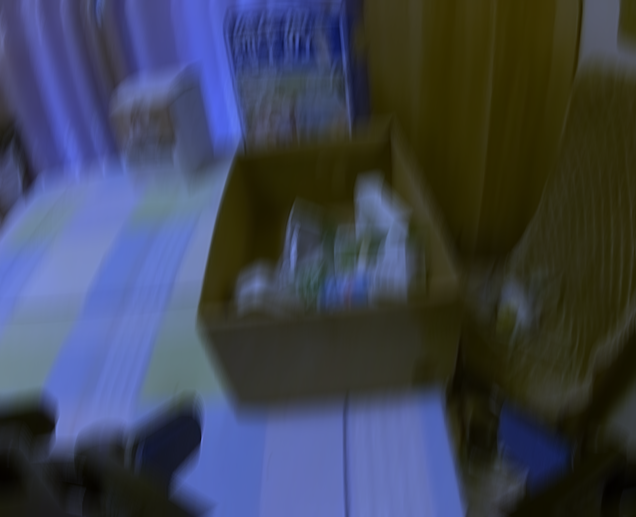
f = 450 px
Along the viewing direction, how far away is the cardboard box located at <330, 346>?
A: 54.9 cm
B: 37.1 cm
B: 37.1 cm
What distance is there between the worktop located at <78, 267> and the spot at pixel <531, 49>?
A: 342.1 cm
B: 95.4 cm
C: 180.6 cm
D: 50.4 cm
B: 95.4 cm
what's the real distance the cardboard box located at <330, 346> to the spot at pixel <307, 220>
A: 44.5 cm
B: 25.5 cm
B: 25.5 cm
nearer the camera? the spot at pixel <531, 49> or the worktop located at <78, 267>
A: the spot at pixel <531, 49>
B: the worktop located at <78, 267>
B: the worktop located at <78, 267>
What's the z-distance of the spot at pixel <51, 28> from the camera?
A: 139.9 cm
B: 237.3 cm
A: 139.9 cm
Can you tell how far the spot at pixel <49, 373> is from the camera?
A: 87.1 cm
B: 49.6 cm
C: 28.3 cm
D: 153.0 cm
B: 49.6 cm
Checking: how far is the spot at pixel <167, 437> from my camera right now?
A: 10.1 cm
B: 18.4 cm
A: 10.1 cm
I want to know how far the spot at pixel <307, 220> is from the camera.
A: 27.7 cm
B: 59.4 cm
B: 59.4 cm
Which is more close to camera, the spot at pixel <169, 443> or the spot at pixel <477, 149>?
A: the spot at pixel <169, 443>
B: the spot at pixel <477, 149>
A: the spot at pixel <169, 443>
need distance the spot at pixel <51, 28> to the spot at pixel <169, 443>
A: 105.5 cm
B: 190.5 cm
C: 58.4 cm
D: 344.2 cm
B: 190.5 cm
